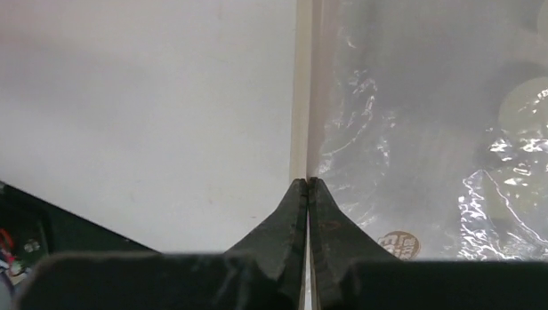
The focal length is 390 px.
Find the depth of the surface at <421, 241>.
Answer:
~220 mm
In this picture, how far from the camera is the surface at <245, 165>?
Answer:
~256 mm
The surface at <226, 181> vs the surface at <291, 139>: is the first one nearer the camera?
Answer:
no
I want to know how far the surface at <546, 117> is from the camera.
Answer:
~166 mm
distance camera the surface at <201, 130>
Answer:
~262 mm
